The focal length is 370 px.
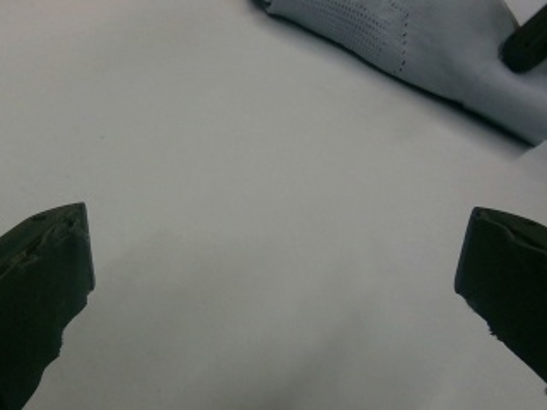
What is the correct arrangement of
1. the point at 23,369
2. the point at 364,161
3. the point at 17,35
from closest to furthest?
1. the point at 23,369
2. the point at 364,161
3. the point at 17,35

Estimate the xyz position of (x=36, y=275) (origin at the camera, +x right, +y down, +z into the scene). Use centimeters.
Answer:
(-4.3, 1.3, 6.4)

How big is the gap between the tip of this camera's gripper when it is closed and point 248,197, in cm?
8.4

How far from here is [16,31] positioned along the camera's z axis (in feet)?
0.87

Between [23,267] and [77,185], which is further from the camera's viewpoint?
[77,185]

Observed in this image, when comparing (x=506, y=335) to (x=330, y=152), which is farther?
(x=330, y=152)

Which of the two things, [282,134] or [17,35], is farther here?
[17,35]

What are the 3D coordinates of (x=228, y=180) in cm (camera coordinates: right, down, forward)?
(-2.5, -1.4, 20.2)

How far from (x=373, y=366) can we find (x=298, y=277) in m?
0.05

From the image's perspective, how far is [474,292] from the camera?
87mm

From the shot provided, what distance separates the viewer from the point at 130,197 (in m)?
0.18

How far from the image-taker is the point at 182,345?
14.2 cm

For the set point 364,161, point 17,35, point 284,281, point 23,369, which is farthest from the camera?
point 17,35

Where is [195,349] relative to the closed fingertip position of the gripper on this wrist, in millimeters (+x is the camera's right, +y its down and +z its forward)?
(-29, 49, 28)

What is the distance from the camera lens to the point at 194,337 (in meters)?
0.14

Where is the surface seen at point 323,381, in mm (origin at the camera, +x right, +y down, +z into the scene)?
(19, 67, 143)

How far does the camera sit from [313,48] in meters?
0.31

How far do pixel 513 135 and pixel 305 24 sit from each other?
0.592 ft

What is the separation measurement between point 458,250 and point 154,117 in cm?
18.7

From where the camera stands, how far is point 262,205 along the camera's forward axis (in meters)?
0.19

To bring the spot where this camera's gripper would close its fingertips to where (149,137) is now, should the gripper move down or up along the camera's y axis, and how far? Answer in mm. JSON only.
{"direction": "up", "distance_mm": 47}

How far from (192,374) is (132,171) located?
110mm

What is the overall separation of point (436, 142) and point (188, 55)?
0.610ft

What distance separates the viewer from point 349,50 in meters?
0.31

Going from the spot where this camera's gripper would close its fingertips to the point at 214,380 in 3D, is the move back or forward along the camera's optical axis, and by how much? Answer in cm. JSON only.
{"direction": "forward", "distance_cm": 2.2}

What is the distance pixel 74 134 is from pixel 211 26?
16.4cm

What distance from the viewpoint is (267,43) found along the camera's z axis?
30.3cm
